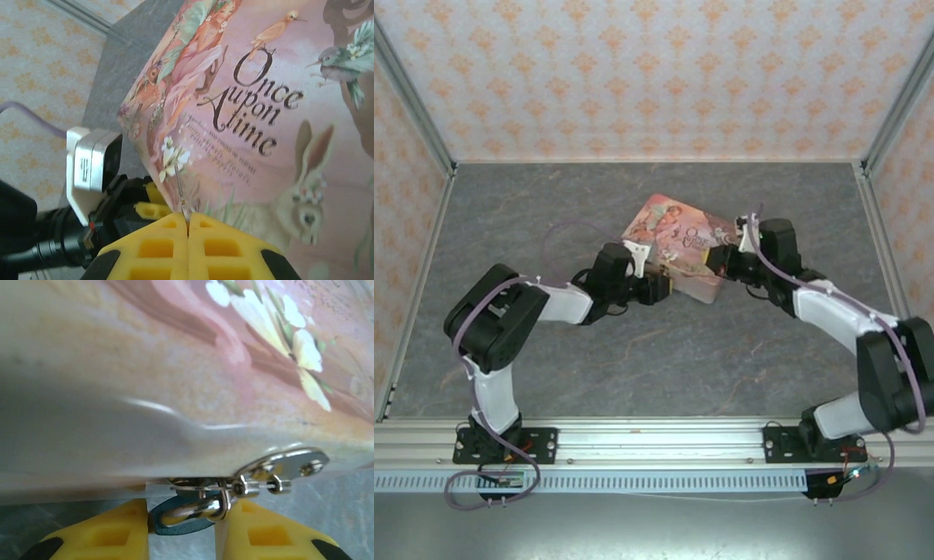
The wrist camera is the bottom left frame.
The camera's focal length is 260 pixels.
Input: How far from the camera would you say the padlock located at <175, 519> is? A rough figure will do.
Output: 8 centimetres
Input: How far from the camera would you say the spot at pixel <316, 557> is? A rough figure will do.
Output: 6 centimetres
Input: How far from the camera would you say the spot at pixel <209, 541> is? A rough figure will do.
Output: 14 centimetres
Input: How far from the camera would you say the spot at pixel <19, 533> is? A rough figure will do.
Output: 9 centimetres
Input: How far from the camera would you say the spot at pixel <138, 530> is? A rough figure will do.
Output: 7 centimetres
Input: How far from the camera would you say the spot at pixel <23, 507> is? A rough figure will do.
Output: 10 centimetres
